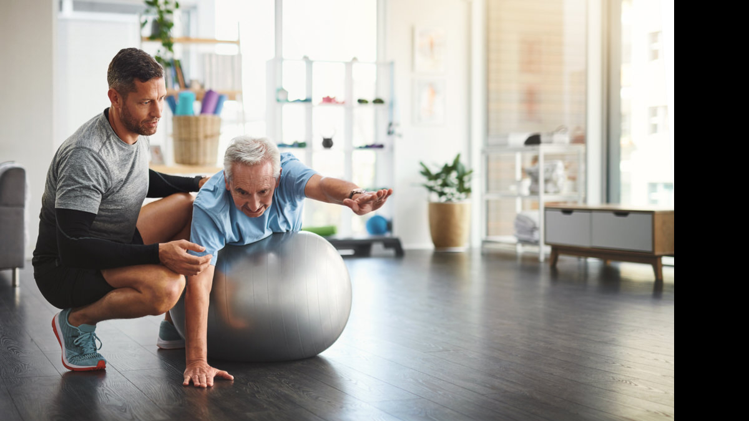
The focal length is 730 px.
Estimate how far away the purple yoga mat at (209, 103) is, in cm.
476.2
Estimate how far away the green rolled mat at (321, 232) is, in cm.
630.1
